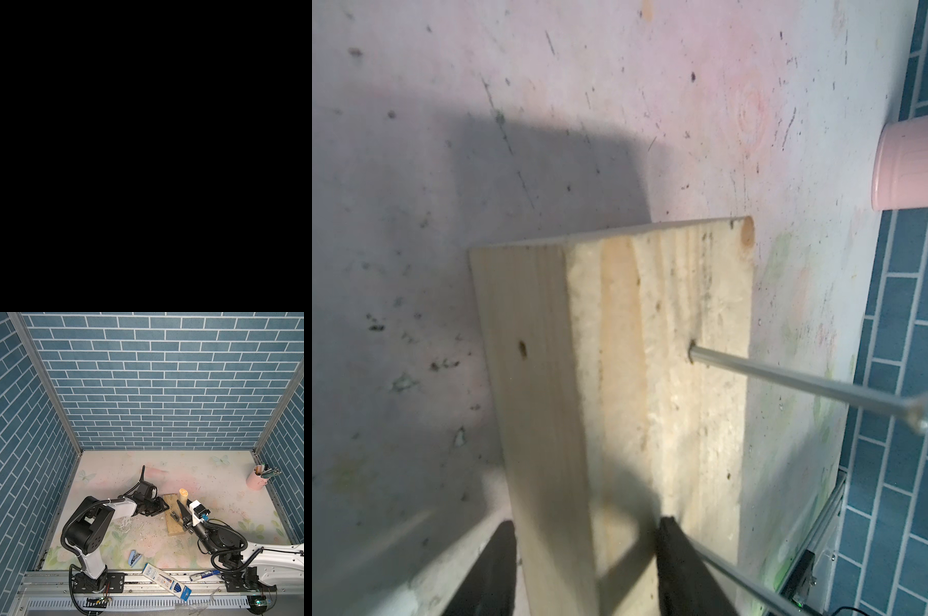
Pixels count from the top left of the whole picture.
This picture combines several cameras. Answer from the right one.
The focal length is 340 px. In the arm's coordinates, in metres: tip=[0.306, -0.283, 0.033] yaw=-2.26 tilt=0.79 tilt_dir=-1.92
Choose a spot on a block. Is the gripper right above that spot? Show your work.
Block: pixel (615, 373)
Where the gripper would land: (584, 526)
Offset right in the picture ≈ -0.003 m
Offset up in the picture ≈ 0.046 m
Picture right, in the arm's axes = (cos(yaw), sin(yaw)) = (cos(-2.26), sin(-2.26)) = (-0.636, -0.772)
Picture up, in the arm's axes = (-sin(yaw), cos(yaw)) = (0.772, -0.636)
Move = offset right × picture right + offset up × picture up = -0.003 × (-0.636, -0.772) + 0.046 × (0.772, -0.636) = (0.037, -0.027) m
New position = tip + move = (0.306, -0.283) + (0.037, -0.027) = (0.343, -0.310) m
Length of the move = √(0.037² + (-0.027)²) = 0.046 m
Lined up (within 0.02 m)? 0.046 ≥ 0.02, so no
